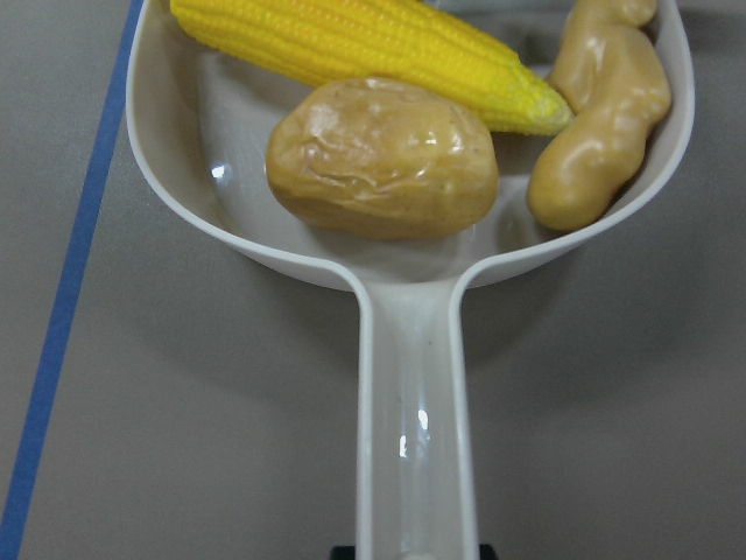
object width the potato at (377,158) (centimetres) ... 8.2
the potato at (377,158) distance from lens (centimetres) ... 18.8
